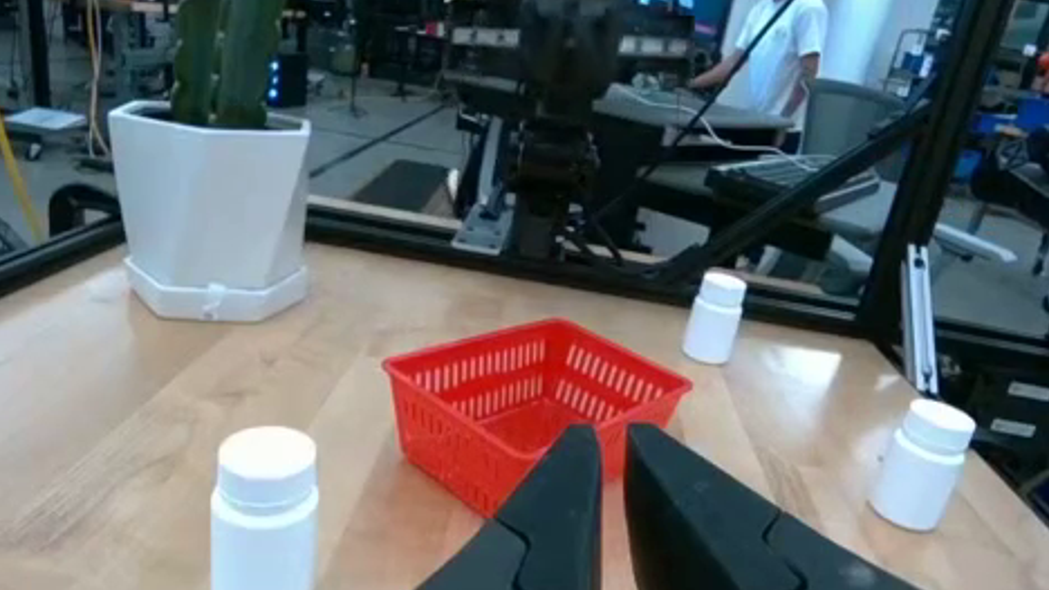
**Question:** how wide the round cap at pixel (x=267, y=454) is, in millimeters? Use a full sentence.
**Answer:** The real-world width of the round cap at pixel (x=267, y=454) is close to 34 millimeters.

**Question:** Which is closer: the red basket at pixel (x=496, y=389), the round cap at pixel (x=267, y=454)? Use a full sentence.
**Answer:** Of the red basket at pixel (x=496, y=389) and the round cap at pixel (x=267, y=454), the camera is closer to the round cap.

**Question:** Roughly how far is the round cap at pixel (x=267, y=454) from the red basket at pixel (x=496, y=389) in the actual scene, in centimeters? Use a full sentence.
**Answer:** Taking depth into account, the round cap at pixel (x=267, y=454) and the red basket at pixel (x=496, y=389) are 20.5 centimeters apart.

